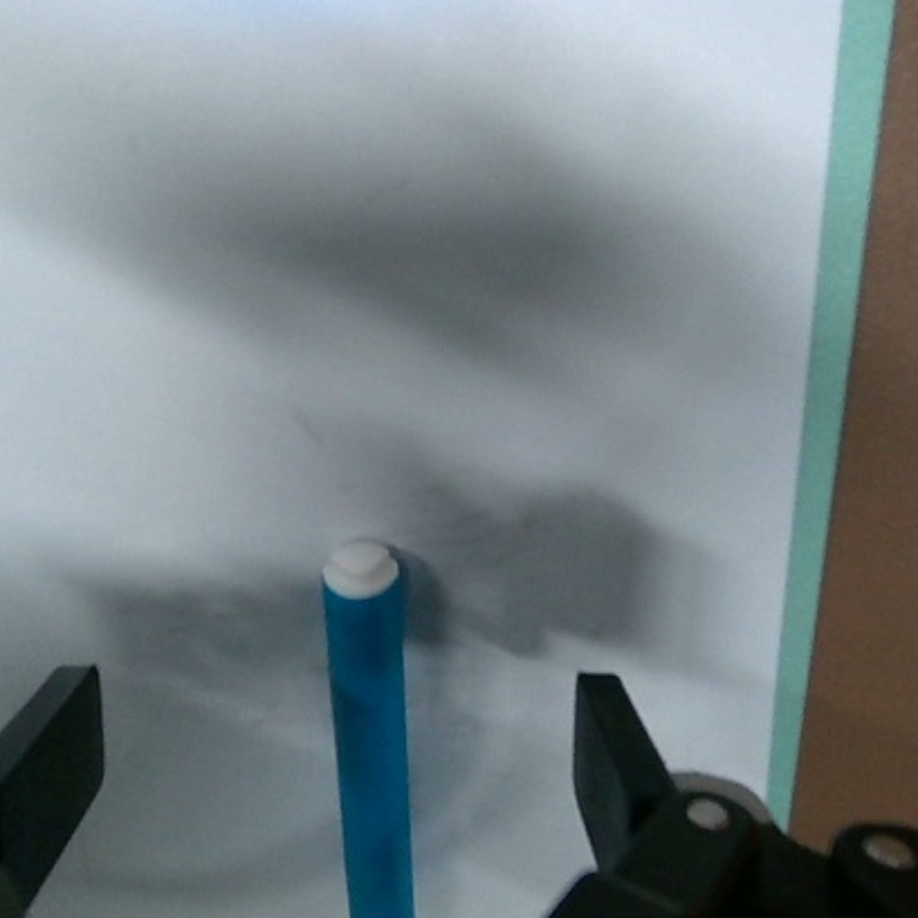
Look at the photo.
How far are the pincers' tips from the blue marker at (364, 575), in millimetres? 24
